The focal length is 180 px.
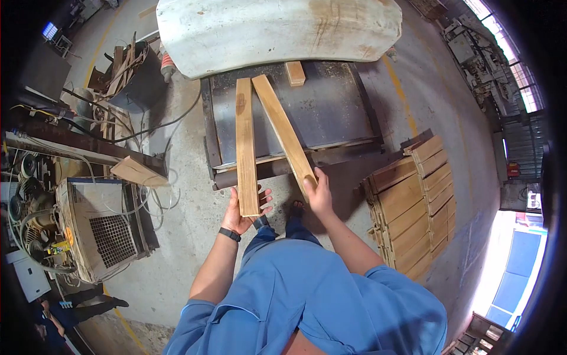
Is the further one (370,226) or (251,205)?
(370,226)

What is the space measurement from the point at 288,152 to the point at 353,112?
0.34m

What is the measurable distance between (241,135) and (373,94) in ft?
5.50

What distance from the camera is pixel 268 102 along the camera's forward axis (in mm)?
567

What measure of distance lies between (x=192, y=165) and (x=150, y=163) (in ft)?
1.19

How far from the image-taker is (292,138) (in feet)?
1.91

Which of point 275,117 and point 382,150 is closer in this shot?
point 275,117

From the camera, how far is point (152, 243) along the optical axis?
4.324 feet

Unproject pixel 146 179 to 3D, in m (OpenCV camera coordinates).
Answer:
(-0.992, -0.059, 1.106)

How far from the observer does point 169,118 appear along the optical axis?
53.91 inches

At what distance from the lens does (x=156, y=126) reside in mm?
1359

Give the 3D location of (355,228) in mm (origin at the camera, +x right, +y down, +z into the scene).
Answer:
(708, 379, 1538)

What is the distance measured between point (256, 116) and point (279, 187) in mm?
855

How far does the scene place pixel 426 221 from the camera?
1.23 meters

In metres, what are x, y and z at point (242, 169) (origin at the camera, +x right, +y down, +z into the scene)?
(-0.100, -0.050, 0.503)

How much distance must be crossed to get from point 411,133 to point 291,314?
2236mm

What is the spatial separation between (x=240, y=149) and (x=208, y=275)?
0.35 meters

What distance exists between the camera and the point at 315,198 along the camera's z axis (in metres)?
0.53

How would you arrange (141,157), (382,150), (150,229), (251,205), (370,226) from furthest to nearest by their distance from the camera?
(370,226) > (150,229) > (141,157) > (382,150) > (251,205)

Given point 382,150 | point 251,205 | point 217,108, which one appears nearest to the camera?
point 251,205

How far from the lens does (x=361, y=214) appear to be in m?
1.57

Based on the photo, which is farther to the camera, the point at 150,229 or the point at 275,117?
the point at 150,229

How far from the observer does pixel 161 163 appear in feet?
4.46
